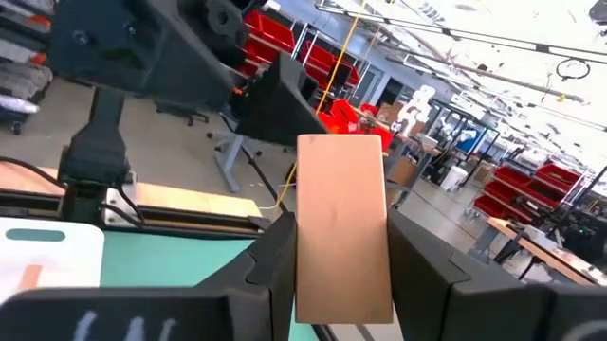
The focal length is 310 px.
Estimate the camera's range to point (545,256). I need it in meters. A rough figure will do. 1.91 m, roughly.
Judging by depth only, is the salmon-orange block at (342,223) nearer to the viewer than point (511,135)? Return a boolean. True
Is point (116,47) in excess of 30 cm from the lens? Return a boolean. False
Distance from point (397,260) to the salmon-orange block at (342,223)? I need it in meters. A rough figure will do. About 0.02 m, straight-line.
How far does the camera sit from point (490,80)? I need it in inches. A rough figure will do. It's roughly 192 in from the lens.
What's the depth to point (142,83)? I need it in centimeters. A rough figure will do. I'd estimate 13 cm.
